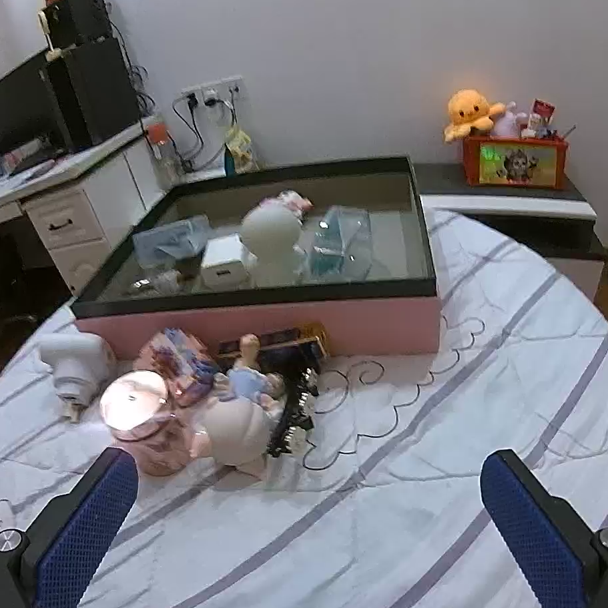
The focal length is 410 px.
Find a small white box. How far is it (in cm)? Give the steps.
Position in the image: (223, 269)
Endpoints: (201, 264), (244, 259)
Apparent size = sqrt((244 - 201)^2 + (264 - 259)^2) = 43 px
Actual size ≈ 3.9 cm
Distance = focal length * actual size / apparent size = 410 * 3.9 / 43 = 37.2 cm
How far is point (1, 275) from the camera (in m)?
1.53
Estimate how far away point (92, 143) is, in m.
1.14
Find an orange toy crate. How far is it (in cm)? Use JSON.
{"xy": [490, 161], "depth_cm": 107.1}
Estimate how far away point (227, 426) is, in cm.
21.6
